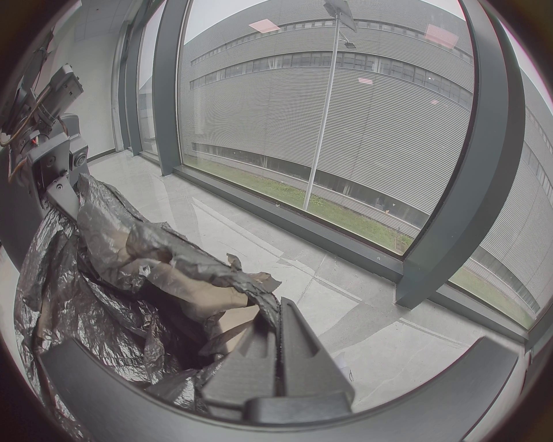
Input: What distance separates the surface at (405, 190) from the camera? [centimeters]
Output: 31.9 cm or so.
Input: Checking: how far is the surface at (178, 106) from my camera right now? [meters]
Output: Maybe 0.651 m.
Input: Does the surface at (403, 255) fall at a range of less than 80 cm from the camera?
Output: Yes.
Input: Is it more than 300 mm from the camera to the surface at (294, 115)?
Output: Yes.
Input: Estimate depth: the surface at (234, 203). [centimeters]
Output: Somewhere near 60.0 cm.
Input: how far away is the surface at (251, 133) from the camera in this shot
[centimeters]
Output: About 51.3 cm from the camera.
